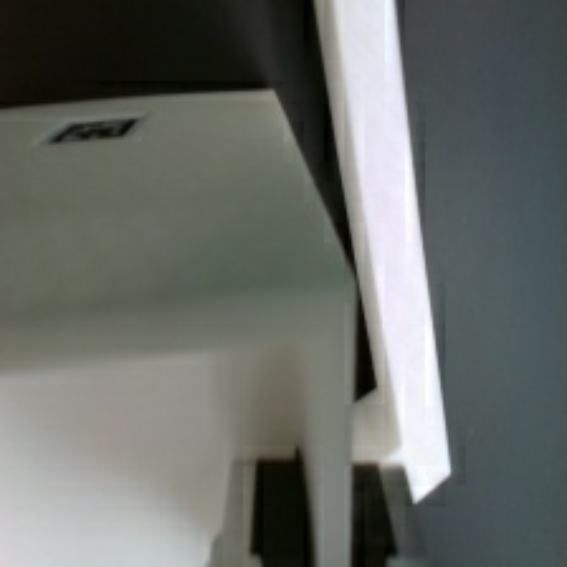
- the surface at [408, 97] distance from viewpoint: 17.6 cm
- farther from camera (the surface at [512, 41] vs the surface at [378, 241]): the surface at [512, 41]
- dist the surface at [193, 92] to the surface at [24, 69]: 6.2 cm
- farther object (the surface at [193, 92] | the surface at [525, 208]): the surface at [525, 208]
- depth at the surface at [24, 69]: 15.1 cm
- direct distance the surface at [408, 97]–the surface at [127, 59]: 11.7 cm
